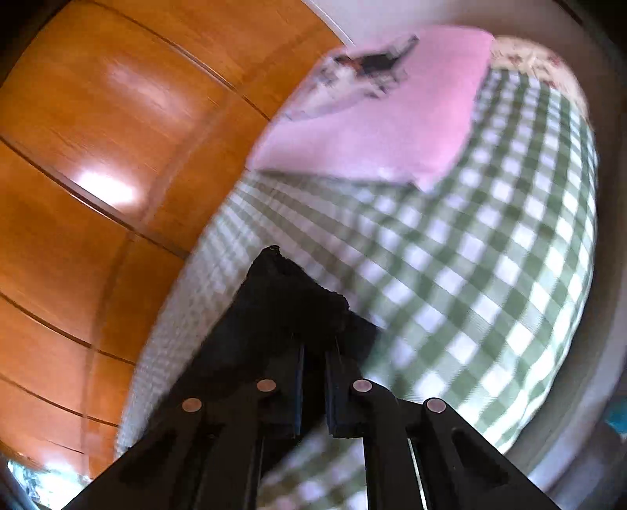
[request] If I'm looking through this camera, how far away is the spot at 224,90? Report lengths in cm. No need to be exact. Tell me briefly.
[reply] The spot at 224,90 sits 43 cm from the camera.
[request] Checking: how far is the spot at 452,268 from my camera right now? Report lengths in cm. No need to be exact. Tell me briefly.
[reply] The distance between the lens and the spot at 452,268 is 14 cm.
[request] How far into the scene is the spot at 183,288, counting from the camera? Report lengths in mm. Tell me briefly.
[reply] The estimated depth of the spot at 183,288 from the camera is 482 mm.
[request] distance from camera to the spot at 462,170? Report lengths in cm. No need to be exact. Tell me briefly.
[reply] Seen from the camera, the spot at 462,170 lies at a depth of 17 cm.
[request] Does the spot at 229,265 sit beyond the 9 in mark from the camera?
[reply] Yes
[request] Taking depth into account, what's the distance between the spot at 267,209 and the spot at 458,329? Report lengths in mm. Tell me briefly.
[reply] distance from the spot at 267,209 to the spot at 458,329 is roughly 317 mm
